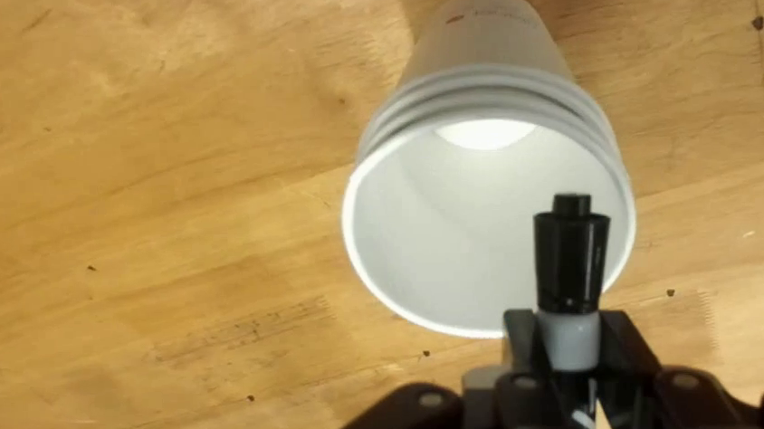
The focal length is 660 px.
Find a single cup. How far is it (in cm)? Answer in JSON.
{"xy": [454, 243], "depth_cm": 25.6}
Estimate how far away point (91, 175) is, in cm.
35.9
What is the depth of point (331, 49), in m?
0.309
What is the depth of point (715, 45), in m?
0.302
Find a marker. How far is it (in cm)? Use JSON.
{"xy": [570, 287], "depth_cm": 15.2}
